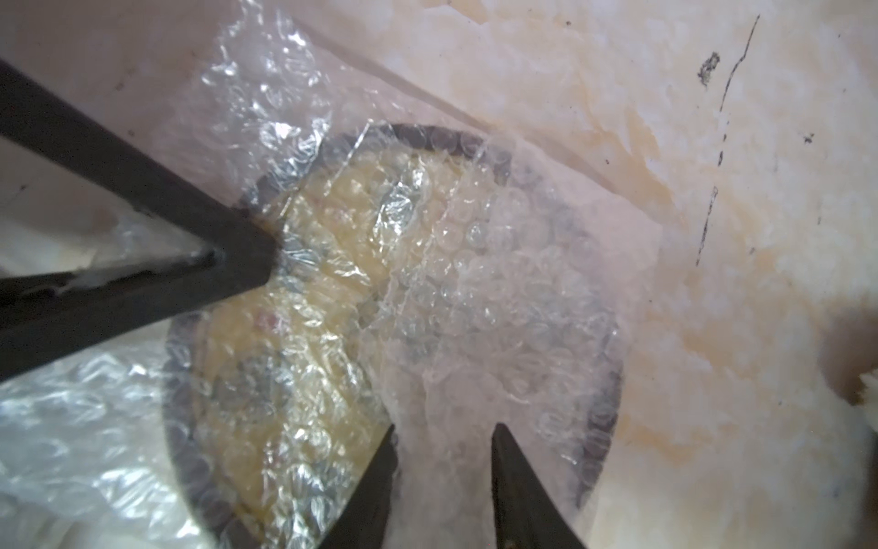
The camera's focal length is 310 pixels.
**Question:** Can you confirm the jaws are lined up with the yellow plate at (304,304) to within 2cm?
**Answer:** nope

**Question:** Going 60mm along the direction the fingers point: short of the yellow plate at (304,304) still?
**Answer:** nope

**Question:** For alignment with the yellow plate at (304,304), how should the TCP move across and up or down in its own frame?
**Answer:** 5.2cm to the left, 2.5cm up

